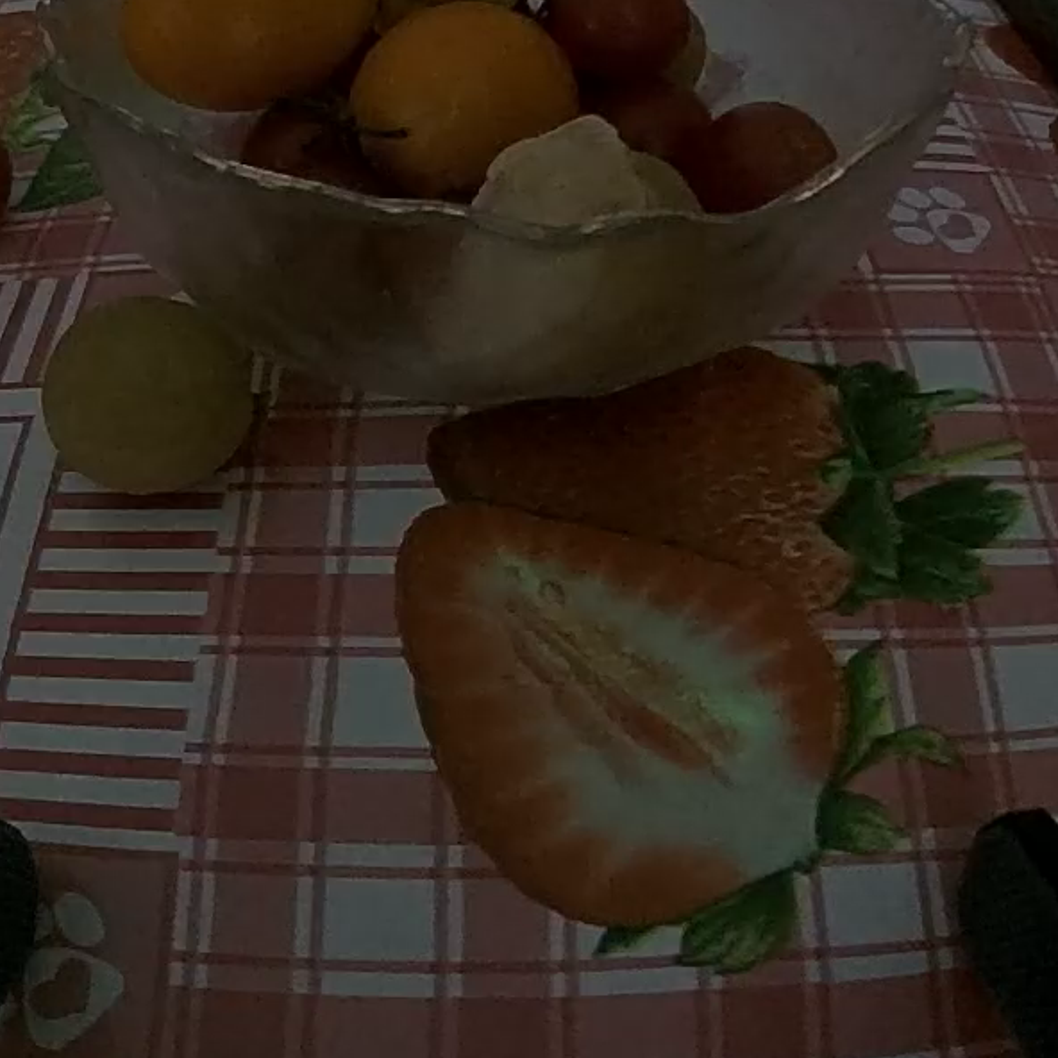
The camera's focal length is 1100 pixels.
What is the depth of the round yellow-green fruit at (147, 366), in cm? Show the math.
Real size ≈ 2.4 cm
Edges: (147, 297), (147, 494)
Size in pixels = 494 − 297 = 197 px
Distance from the camera = focal length × real size ÷ size in pixels = 1100 × 2.4 ÷ 197 = 13.4 cm
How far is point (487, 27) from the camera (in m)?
0.14
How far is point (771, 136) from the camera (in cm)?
13.8
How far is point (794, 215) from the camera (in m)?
0.11
